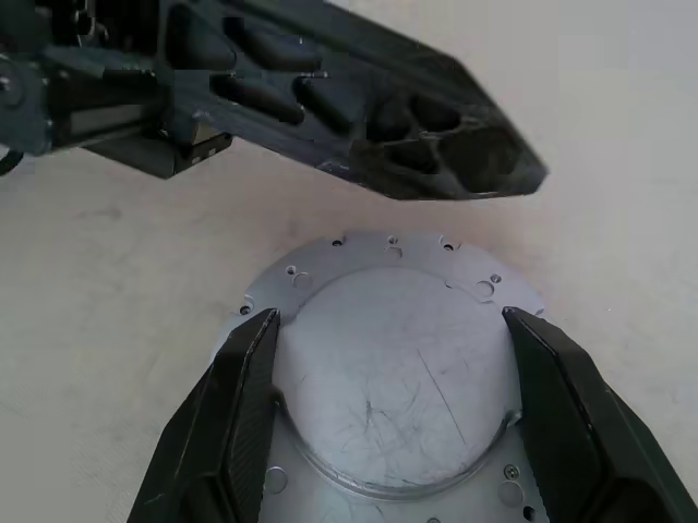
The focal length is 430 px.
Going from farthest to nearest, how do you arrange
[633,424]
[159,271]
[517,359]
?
1. [159,271]
2. [517,359]
3. [633,424]

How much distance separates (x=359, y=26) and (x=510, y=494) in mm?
89

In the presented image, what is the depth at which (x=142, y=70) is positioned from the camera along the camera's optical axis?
0.08 meters

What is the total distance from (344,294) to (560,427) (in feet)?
0.18

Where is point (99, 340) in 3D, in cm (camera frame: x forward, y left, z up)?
(13.4, 7.6, -2.5)

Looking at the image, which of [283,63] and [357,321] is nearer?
[283,63]

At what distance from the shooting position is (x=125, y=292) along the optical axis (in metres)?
0.14

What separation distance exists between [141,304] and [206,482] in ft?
0.31

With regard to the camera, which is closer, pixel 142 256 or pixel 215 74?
pixel 215 74

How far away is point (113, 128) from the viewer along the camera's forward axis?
0.239 ft

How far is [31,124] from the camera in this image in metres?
0.06

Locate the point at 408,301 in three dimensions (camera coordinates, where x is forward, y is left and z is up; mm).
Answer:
(106, -16, -10)

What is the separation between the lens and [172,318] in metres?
0.14

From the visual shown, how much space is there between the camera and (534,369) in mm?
88

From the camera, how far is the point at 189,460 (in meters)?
0.06

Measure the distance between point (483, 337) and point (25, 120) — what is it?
0.315 feet

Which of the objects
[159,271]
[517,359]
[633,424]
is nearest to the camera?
[633,424]

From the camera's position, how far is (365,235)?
122 mm

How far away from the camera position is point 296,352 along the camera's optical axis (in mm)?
98

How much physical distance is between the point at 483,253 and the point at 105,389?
0.378 ft

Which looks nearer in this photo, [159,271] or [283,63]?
[283,63]

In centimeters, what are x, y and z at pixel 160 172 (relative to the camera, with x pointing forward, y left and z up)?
(9.4, 4.0, 1.9)

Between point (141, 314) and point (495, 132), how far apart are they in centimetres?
12.0
